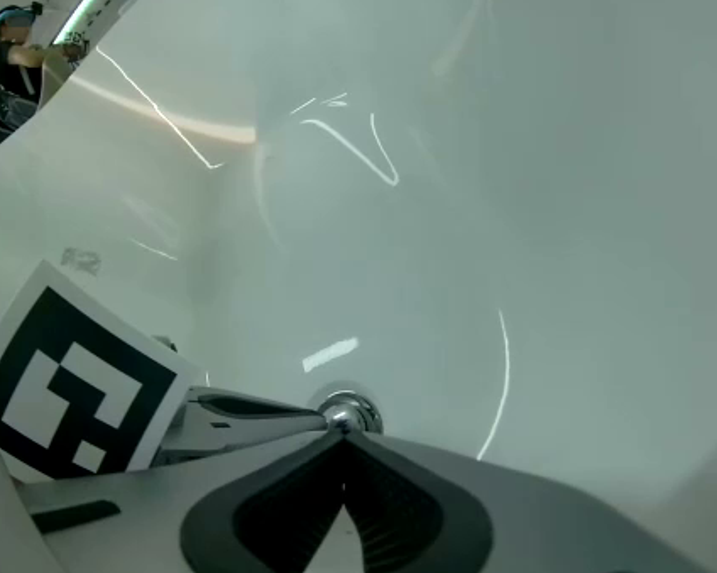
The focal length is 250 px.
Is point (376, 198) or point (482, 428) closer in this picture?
point (482, 428)

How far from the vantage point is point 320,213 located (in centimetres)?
31.4

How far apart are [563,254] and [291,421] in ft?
0.71

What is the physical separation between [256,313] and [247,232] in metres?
0.16

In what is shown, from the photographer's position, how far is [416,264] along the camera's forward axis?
0.22 meters

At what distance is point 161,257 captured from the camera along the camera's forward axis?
35.9 centimetres

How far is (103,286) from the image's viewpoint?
0.26 metres

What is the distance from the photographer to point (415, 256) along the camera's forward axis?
0.22m

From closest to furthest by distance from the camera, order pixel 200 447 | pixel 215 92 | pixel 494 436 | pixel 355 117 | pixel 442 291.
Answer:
pixel 200 447 → pixel 494 436 → pixel 442 291 → pixel 355 117 → pixel 215 92

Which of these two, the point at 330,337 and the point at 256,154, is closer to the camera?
the point at 330,337

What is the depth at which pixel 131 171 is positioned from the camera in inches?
15.65

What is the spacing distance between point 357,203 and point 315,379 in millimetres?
192

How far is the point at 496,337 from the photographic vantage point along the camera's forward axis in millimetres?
165

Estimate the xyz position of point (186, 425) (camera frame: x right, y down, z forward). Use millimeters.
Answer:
(-84, 67, 99)

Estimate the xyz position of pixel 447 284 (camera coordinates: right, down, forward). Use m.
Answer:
(0.070, -0.002, 0.196)

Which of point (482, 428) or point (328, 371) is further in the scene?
point (328, 371)

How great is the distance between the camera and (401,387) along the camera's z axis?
0.19 m

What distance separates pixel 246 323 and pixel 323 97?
44.5cm

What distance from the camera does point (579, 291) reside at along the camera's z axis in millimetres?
142

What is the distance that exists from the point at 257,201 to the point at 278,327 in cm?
25.7

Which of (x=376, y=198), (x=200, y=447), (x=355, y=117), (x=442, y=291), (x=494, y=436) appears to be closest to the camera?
(x=200, y=447)

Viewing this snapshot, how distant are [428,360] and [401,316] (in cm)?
4.3

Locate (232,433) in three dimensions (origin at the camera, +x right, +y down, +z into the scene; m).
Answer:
(-0.065, 0.076, 0.111)
